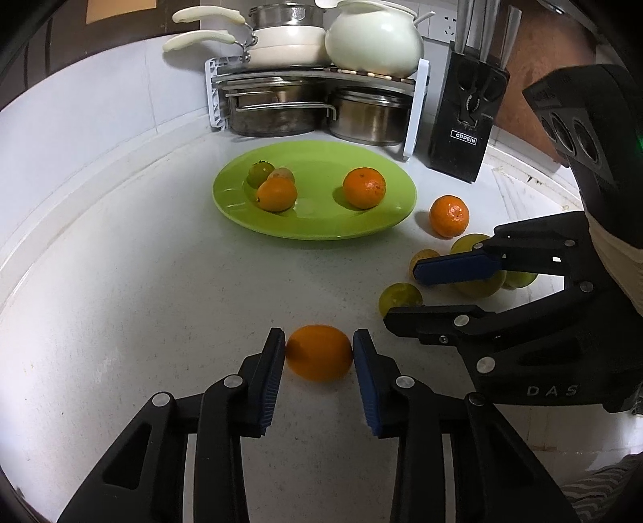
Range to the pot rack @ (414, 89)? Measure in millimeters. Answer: 247
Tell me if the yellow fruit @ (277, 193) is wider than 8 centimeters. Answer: no
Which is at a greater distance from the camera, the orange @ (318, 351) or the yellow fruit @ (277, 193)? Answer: yellow fruit
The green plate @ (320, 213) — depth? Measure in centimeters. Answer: 22.6
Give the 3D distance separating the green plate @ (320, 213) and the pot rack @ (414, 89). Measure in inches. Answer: 9.1
